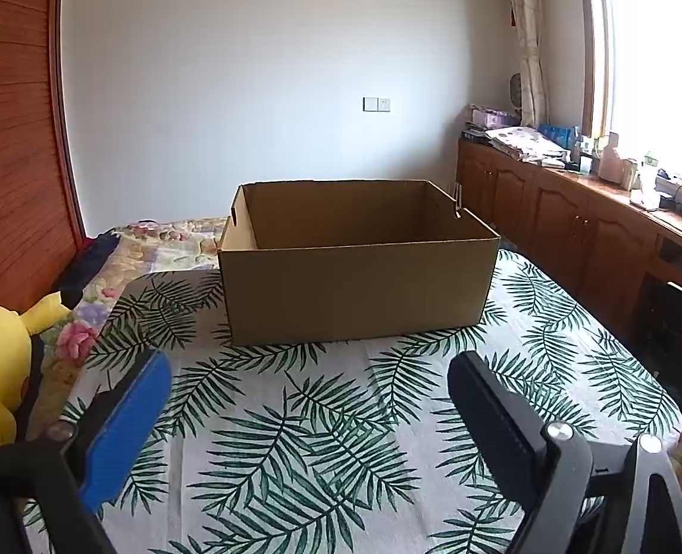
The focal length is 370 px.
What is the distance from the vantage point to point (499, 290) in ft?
1.708

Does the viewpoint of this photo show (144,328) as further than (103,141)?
No

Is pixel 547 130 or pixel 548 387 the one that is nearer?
pixel 548 387

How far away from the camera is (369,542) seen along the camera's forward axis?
0.213m

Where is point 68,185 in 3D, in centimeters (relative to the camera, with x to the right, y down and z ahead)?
(-93.6, -30.5, 97.8)

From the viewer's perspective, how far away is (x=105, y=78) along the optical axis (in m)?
1.560

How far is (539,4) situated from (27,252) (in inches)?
106.38

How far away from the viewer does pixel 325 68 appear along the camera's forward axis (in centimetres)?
185.6

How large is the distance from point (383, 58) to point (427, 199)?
5.787ft

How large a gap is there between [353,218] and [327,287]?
23.9 cm

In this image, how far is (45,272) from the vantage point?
840 mm

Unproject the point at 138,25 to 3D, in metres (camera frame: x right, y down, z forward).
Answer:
(-1.116, -1.409, 1.460)

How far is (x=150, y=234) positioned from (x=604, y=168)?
6.619 feet

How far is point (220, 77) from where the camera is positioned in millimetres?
1750

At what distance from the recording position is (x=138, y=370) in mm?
94

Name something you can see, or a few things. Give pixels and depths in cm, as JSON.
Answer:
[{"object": "leaf-print cloth", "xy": [315, 441], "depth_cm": 29.7}, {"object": "open brown cardboard box", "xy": [356, 286], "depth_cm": 37.9}]

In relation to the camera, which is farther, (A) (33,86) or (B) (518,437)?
(A) (33,86)

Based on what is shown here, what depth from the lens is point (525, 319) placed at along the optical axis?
1.494ft
